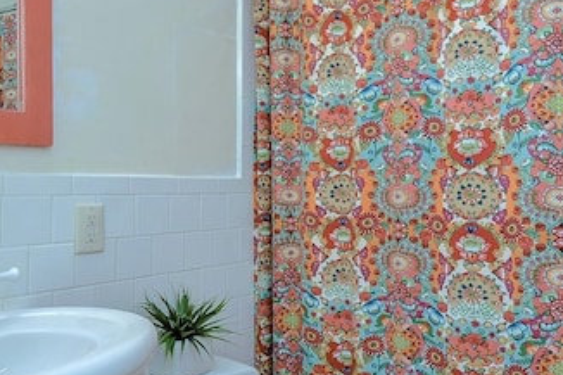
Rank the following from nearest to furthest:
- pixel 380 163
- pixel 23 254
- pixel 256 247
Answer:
pixel 23 254 → pixel 380 163 → pixel 256 247

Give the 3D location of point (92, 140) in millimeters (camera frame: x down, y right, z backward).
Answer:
(-110, -446, -1324)

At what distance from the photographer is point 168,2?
1507mm

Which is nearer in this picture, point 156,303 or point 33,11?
point 33,11

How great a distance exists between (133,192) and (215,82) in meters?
0.43

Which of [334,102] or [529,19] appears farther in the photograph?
[334,102]

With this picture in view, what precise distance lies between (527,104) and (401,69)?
0.32 m

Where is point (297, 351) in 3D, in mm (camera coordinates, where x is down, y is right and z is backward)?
(482, 48, -1666)

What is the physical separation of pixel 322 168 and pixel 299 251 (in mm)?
258

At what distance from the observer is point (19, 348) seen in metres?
1.01

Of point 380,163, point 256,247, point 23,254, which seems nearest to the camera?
point 23,254

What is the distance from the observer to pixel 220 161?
1.65 m

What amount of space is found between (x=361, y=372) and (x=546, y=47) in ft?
3.00

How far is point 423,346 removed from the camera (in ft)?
4.57

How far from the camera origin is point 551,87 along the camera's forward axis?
46.7 inches

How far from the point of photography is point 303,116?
5.32ft

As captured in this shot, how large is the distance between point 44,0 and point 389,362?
3.90ft

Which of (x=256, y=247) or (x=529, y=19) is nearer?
(x=529, y=19)

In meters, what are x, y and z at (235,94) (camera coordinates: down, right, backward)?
(-0.28, -0.14, -1.70)

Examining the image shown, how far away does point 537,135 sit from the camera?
1200mm

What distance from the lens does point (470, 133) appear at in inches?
50.8

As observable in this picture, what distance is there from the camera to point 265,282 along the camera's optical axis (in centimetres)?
174

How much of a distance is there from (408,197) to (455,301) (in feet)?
0.88
